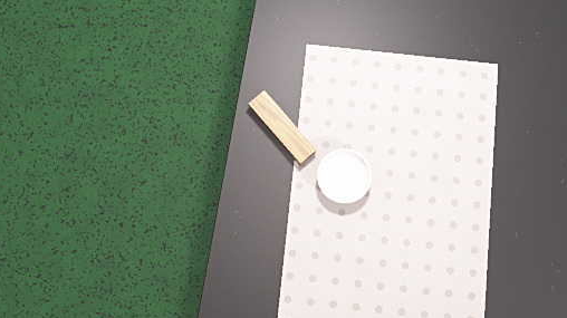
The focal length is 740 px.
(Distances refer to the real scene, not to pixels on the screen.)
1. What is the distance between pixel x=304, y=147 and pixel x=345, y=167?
73 mm.
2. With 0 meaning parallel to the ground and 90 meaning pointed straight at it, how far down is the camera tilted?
82 degrees.
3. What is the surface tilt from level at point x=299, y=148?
1 degree.
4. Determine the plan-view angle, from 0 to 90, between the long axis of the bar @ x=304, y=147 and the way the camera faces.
42 degrees.
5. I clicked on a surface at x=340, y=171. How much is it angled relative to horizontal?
1 degree.
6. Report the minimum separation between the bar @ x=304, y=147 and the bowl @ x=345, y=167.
18 mm.
